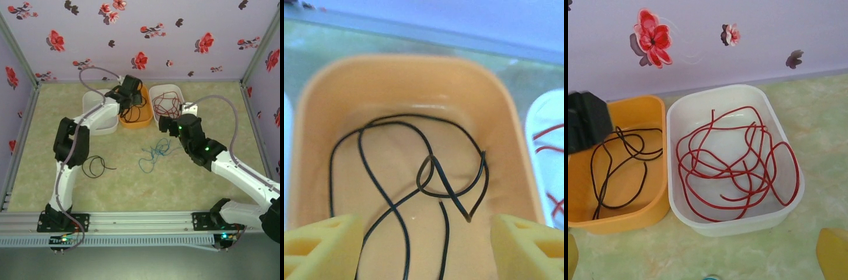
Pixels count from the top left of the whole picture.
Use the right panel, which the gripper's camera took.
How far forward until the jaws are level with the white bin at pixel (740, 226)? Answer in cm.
14.1 cm forward.

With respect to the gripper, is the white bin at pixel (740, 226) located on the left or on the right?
Easy: right.

